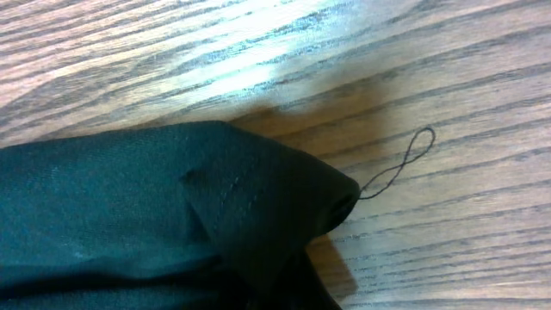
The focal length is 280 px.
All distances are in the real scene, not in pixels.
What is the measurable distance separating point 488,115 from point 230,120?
95 mm

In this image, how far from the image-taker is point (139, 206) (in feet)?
0.366

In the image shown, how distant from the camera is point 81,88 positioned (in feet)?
0.376

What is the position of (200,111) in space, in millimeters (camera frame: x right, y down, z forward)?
(-29, -17, 111)

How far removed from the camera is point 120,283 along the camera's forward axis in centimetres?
12.4

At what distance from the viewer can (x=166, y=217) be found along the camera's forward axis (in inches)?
4.40

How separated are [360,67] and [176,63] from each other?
69 millimetres

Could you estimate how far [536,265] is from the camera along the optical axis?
11.0cm

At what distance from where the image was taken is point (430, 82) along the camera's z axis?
9.9 cm

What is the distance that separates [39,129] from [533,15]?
193 millimetres

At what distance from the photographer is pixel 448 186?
0.350ft

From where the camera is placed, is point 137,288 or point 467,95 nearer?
point 467,95

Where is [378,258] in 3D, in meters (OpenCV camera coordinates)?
(0.044, 0.044, 0.117)

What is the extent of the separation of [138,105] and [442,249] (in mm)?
137

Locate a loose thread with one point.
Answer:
(400, 168)

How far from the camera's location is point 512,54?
3.69 inches
